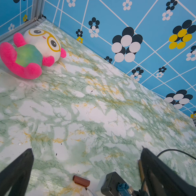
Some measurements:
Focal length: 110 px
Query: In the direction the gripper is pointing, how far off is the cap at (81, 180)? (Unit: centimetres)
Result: 8.1 cm along the approach axis.
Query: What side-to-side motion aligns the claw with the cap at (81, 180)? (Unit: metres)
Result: 0.011 m to the left or so.
